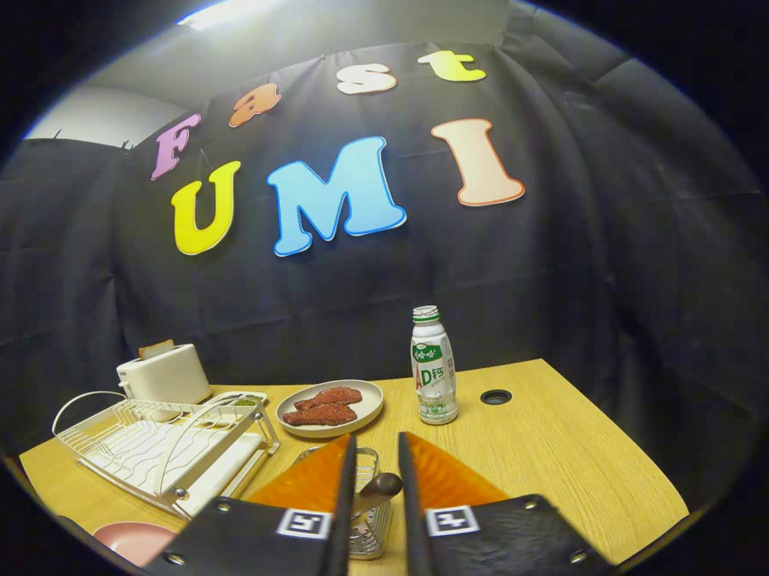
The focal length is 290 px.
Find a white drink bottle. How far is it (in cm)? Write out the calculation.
Pixel: (434, 365)
Edges: (411, 367), (454, 362)
Span in the image = sqrt((454 - 411)^2 + (367 - 362)^2) = 43 px
Physical span ≈ 6.1 cm
Depth = focal length * physical span / span in the image = 290 * 6.1 / 43 = 41.1 cm
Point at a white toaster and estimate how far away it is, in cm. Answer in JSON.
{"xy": [165, 372], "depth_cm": 51.7}
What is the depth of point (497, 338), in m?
0.614
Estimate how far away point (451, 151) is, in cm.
55.5
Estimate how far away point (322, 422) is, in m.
0.451
